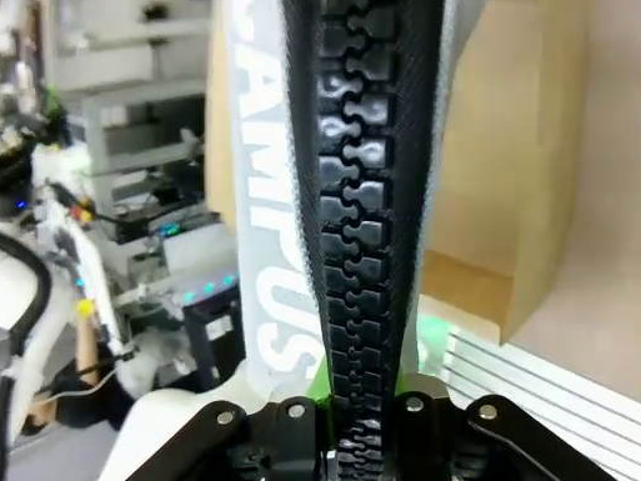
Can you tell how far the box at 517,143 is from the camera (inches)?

12.3in

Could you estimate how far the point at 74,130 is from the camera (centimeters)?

194.0cm

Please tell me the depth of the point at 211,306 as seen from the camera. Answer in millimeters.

2175mm

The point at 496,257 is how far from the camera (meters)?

0.356m

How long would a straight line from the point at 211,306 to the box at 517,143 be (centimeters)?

202.2cm

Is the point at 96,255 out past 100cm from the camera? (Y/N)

Y

